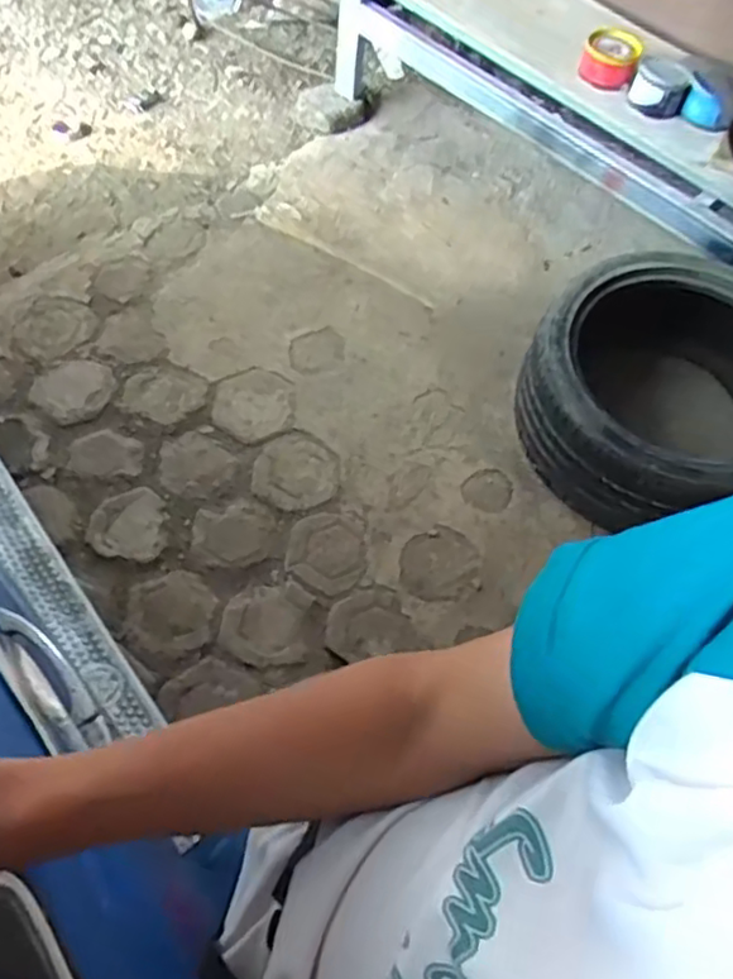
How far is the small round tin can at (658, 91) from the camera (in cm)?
162.7
